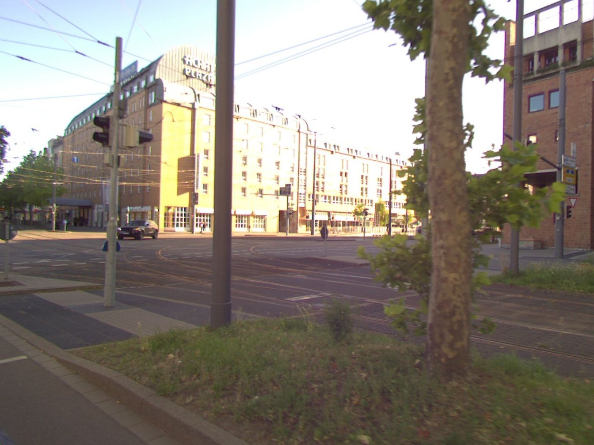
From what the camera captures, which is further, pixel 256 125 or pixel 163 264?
pixel 256 125

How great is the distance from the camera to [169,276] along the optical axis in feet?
42.7

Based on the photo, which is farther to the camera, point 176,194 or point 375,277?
point 176,194

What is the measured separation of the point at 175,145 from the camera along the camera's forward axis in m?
69.8

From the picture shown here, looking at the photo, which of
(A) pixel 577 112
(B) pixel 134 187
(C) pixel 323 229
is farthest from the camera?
(B) pixel 134 187

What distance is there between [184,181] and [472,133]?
70605 mm

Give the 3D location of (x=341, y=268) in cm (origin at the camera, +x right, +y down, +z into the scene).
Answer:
(162, 158, 1562)

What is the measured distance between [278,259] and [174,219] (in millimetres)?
65714

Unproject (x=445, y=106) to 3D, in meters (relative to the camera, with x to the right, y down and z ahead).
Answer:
(1.11, -0.84, 3.17)

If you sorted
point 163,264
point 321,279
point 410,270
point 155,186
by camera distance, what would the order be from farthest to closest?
point 155,186 → point 163,264 → point 410,270 → point 321,279

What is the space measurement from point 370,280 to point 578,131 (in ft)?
96.8

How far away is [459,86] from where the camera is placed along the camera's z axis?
311 centimetres

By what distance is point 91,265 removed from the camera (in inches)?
616

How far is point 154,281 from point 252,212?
68820 mm

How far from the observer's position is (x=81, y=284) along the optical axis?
10066 millimetres

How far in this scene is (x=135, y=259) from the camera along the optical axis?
1869cm

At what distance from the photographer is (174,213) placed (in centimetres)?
8216

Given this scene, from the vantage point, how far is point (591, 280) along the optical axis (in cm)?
1101

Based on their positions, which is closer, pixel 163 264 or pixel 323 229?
pixel 163 264

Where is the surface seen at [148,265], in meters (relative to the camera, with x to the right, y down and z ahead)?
(-5.09, 1.46, 15.86)

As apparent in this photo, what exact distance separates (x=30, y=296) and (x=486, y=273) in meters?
12.0

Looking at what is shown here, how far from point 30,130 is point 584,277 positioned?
2242cm

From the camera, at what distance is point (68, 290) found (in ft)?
31.8
